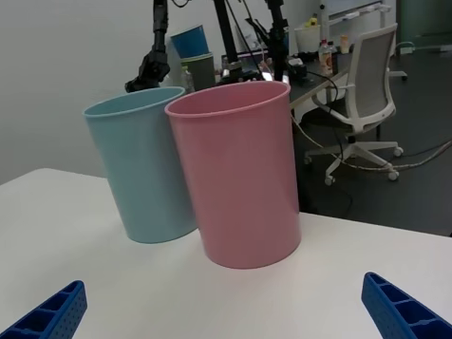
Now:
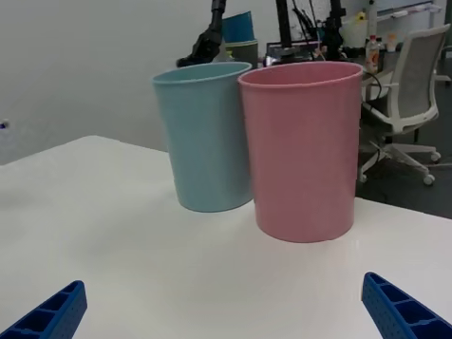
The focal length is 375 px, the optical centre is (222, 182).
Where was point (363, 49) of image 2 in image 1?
[317, 54]
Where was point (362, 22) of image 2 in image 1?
[314, 27]
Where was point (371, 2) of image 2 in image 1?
[322, 7]
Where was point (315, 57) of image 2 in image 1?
[262, 70]
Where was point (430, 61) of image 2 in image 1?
[382, 59]
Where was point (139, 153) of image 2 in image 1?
[90, 183]
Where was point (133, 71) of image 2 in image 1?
[87, 95]
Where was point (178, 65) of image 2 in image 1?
[126, 88]
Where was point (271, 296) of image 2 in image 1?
[215, 332]
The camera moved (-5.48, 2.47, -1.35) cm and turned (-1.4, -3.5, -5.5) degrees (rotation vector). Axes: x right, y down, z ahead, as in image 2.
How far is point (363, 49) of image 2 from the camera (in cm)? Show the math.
Same point in image 1: (317, 54)
Lens distortion: small
Corrected for the turn = (317, 54) rotated by (1.4, 3.5, 5.5) degrees = (355, 52)
Shift in x = 355 - 363 = -8 px, too small to triangulate
Estimated depth: about 270.8 cm
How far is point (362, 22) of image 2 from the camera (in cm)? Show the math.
Same point in image 1: (314, 27)
Lens distortion: small
Corrected for the turn = (314, 27) rotated by (1.4, 3.5, 5.5) degrees = (355, 24)
Shift in x = 355 - 362 = -7 px, too small to triangulate
Estimated depth: about 269.3 cm
